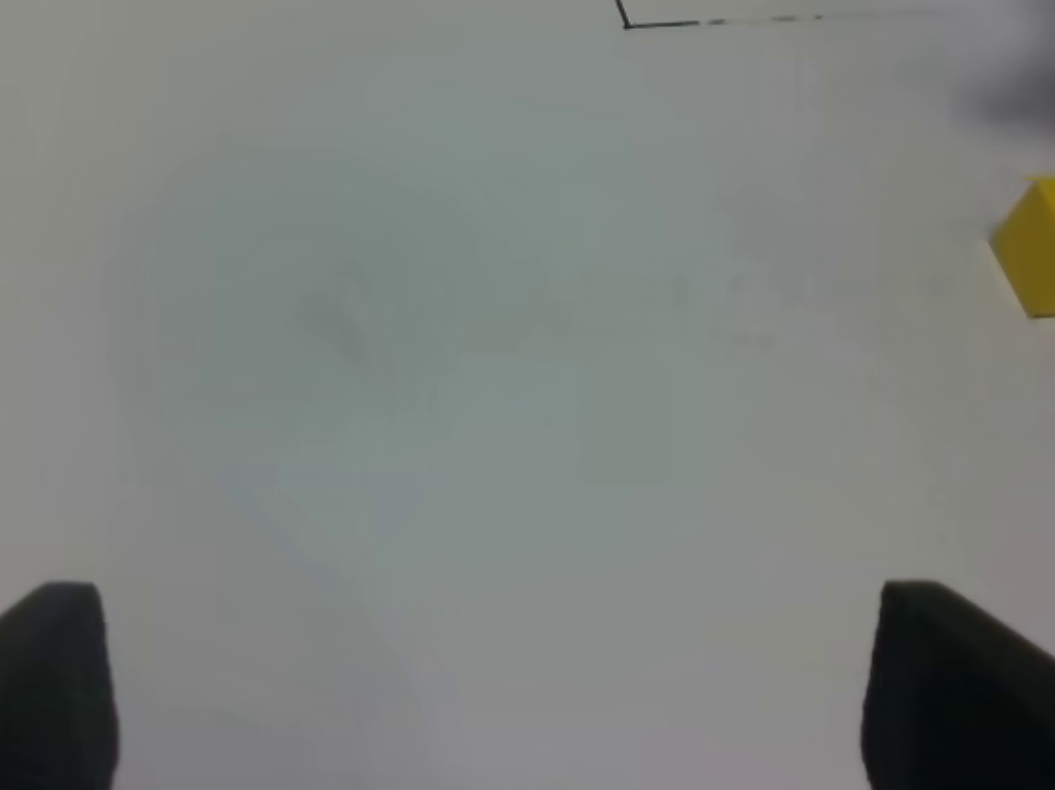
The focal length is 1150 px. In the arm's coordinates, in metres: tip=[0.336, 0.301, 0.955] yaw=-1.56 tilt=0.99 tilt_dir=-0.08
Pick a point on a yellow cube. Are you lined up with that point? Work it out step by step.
Yellow cube: at (1038, 244)
Where the gripper would land, going straight down: below the image
Error right in the image: about 0.236 m
Error up in the image: about 0.222 m
Image right, in the arm's axes = (cos(yaw), sin(yaw)) = (cos(-1.56), sin(-1.56)) = (0.011, -1.000)
Image up, in the arm's axes = (-sin(yaw), cos(yaw)) = (1.000, 0.011)
Move = error right * image right + error up * image up = 0.236 * (0.011, -1.000) + 0.222 * (1.000, 0.011) = (0.225, -0.234) m
Goal = tip + move = (0.336, 0.301) + (0.225, -0.234) = (0.561, 0.067) m
Length of the move = sqrt(0.225^2 + (-0.234)^2) = 0.325 m
Lined up (within 0.02 m)? 0.325 >= 0.02, so no
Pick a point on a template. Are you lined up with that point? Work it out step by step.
Template: at (631, 18)
Where the gripper would land, going straight down: below the image
Error right in the image: about 0.101 m
Error up in the image: about 0.359 m
Image right, in the arm's axes = (cos(yaw), sin(yaw)) = (cos(-1.56), sin(-1.56)) = (0.011, -1.000)
Image up, in the arm's axes = (-sin(yaw), cos(yaw)) = (1.000, 0.011)
Move = error right * image right + error up * image up = 0.101 * (0.011, -1.000) + 0.359 * (1.000, 0.011) = (0.360, -0.097) m
Goal = tip + move = (0.336, 0.301) + (0.360, -0.097) = (0.696, 0.204) m
Length of the move = sqrt(0.360^2 + (-0.097)^2) = 0.373 m
Lined up (within 0.02 m)? 0.373 >= 0.02, so no
